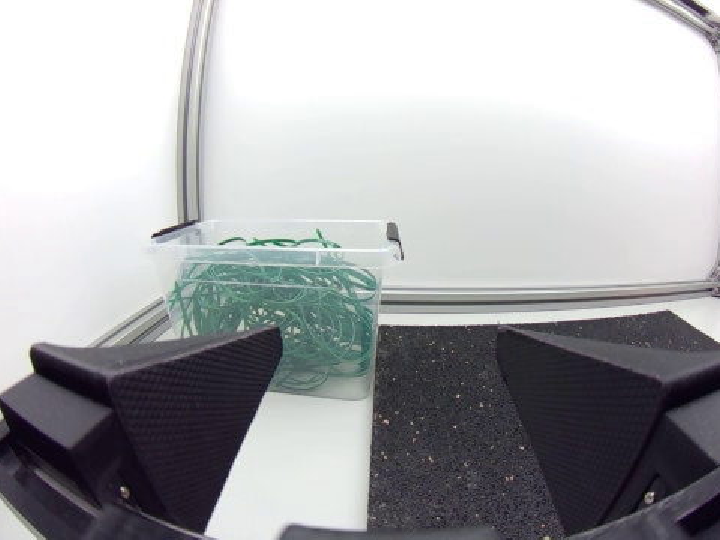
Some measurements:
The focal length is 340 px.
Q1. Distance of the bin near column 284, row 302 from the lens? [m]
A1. Maybe 0.325 m.

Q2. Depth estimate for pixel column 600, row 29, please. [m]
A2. Depth: 0.454 m.

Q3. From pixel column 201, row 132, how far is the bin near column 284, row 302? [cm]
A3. Around 45.9 cm.

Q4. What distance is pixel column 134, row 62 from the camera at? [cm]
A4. I'd say 37.4 cm.

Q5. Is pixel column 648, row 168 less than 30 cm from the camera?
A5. no

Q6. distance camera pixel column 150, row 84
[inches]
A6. Maybe 17.0 in.

